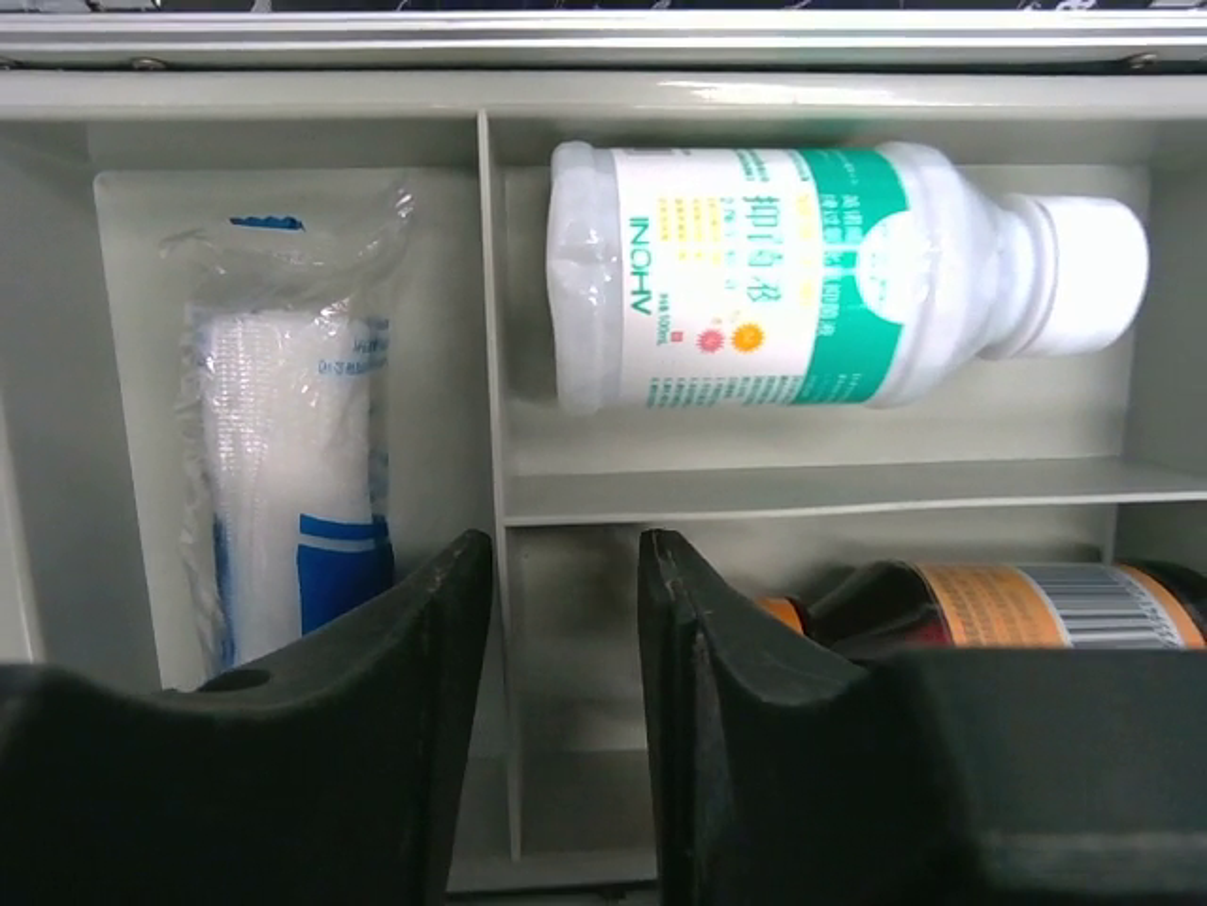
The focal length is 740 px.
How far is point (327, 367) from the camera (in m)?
0.127
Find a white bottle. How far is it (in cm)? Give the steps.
Location: (826, 274)
Edges: (847, 150), (847, 402)
Apparent size = 402 - 150 = 252 px
Real size ≈ 4.1 cm
Depth = focal length × real size / apparent size = 740 × 4.1 / 252 = 12.0 cm
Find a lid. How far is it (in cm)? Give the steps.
Location: (1096, 268)
Edges: (1067, 353), (1078, 196)
Apparent size = √((1078 - 1067)² + (353 - 196)²) = 157 px
Real size ≈ 2.7 cm
Depth = focal length × real size / apparent size = 740 × 2.7 / 157 = 12.7 cm
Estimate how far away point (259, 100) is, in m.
0.111
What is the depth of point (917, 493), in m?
0.140
